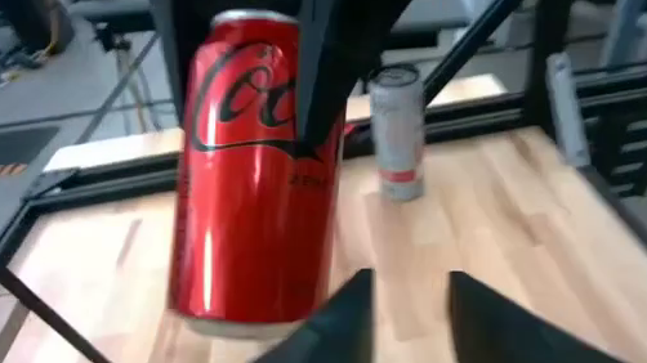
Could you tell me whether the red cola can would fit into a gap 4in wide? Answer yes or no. Yes.
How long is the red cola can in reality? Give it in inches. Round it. Around 5in long.
